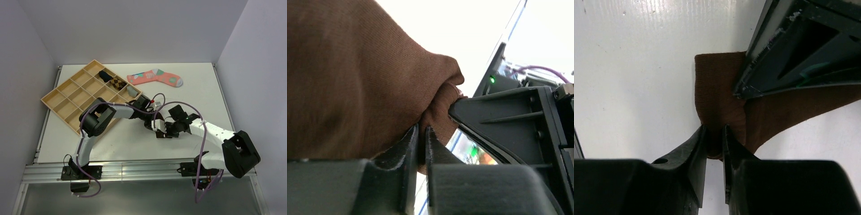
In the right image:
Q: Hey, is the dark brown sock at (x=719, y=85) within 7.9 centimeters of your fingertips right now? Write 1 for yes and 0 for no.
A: 1
